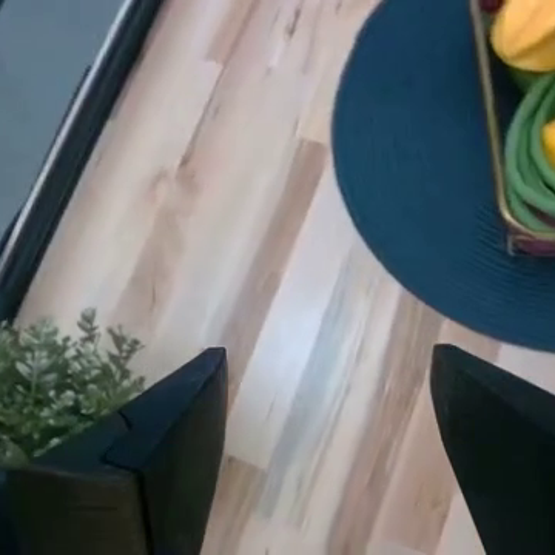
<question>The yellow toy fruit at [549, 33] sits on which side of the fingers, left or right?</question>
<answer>right</answer>
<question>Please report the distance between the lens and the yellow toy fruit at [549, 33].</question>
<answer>roughly 0.309 meters</answer>
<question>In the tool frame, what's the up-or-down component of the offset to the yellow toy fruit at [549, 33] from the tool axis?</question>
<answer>0.096 meters up</answer>
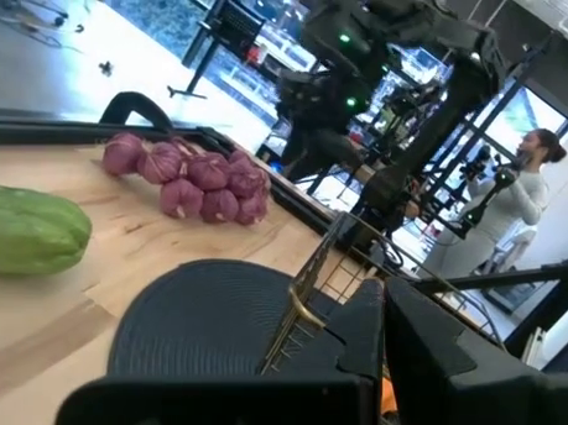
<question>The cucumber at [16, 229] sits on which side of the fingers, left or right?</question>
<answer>left</answer>
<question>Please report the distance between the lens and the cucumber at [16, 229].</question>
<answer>roughly 0.258 meters</answer>
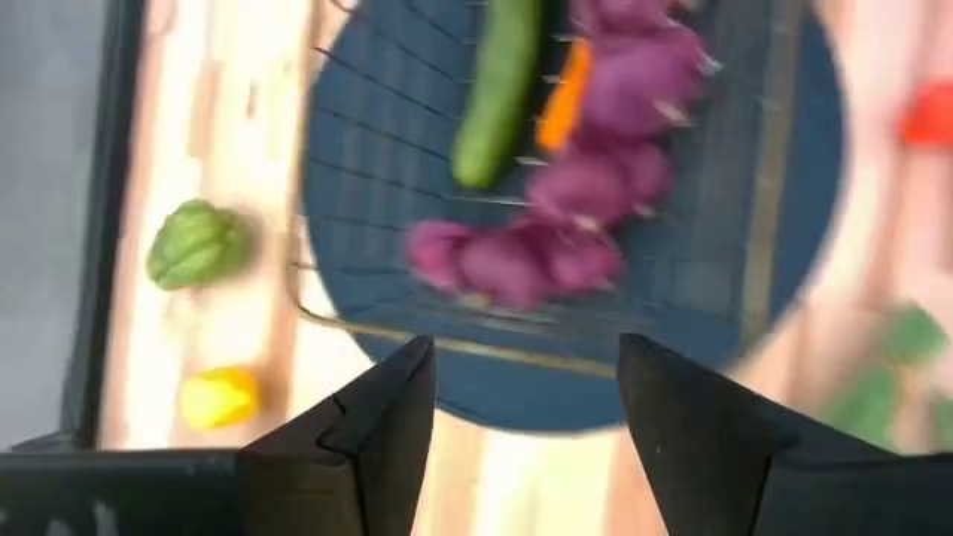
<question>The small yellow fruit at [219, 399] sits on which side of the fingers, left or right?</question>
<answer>left</answer>
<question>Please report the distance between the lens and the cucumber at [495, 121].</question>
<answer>roughly 0.302 meters</answer>
